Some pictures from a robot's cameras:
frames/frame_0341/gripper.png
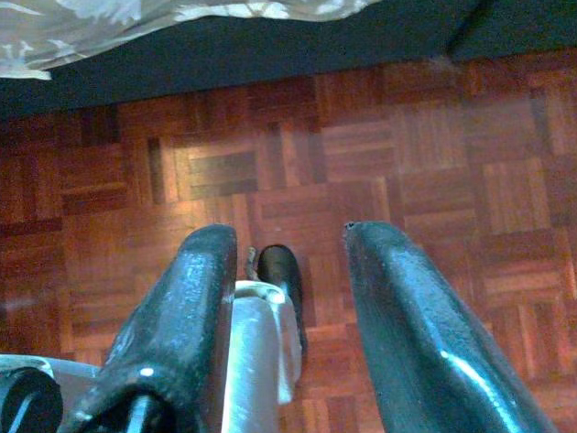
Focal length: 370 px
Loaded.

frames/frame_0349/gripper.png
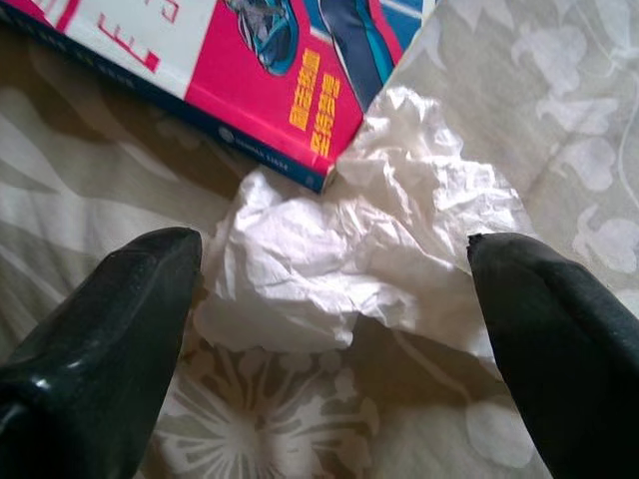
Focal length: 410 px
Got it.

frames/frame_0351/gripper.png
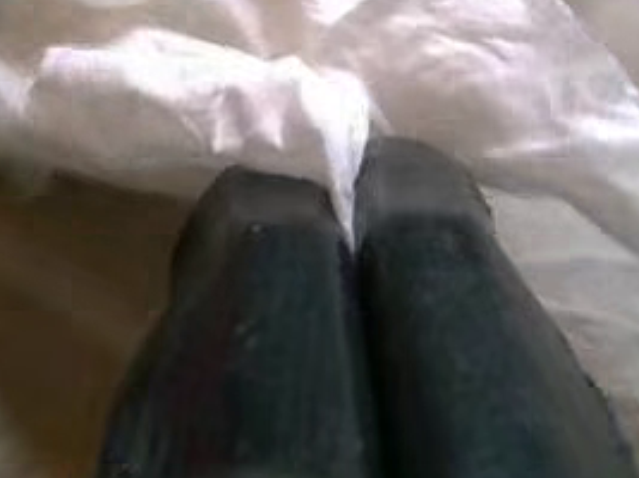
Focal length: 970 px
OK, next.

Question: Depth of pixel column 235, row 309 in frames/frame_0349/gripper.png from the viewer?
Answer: 10.7cm

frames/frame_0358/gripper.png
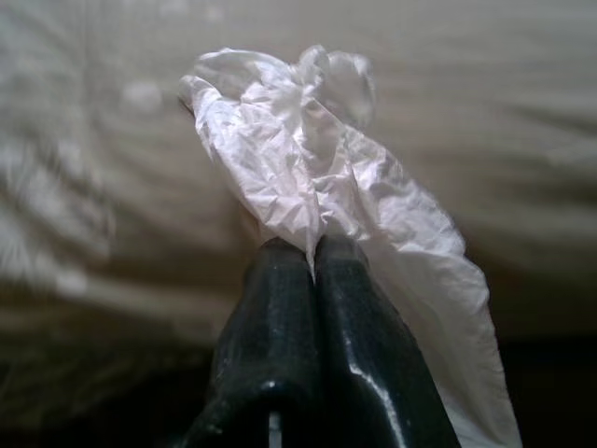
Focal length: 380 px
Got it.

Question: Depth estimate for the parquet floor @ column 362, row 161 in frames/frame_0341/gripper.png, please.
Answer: 69.7cm

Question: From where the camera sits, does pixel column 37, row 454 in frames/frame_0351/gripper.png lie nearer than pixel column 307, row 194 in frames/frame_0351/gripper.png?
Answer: No

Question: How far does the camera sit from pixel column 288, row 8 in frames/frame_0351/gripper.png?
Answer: 9.7cm

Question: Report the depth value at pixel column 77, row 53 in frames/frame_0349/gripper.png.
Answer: 12.3cm

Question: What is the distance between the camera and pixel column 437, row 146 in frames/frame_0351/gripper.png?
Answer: 9.7cm

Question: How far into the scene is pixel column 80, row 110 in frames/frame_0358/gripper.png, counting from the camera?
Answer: 17.0cm

